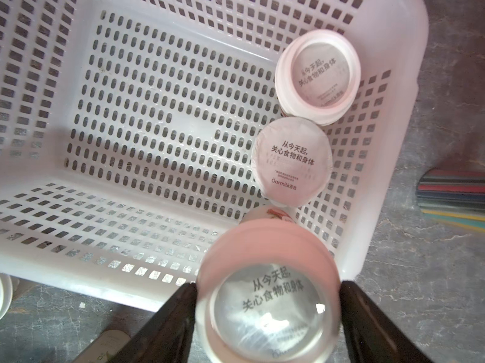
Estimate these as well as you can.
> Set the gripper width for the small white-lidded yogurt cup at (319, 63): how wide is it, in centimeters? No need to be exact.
7
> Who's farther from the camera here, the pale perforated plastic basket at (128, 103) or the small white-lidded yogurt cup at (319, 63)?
pale perforated plastic basket
